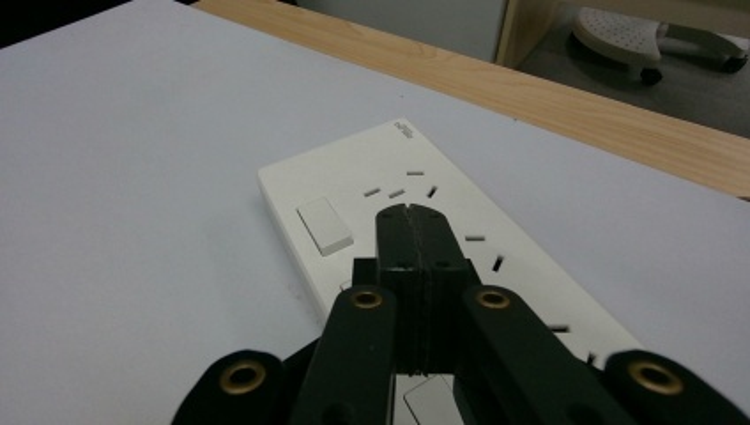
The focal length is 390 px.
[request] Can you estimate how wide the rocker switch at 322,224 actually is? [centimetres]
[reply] In reality, the rocker switch at 322,224 is 1.4 cm wide.
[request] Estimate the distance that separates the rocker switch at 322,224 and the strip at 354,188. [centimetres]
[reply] The straight-line distance between the rocker switch at 322,224 and the strip at 354,188 is 2.4 cm.
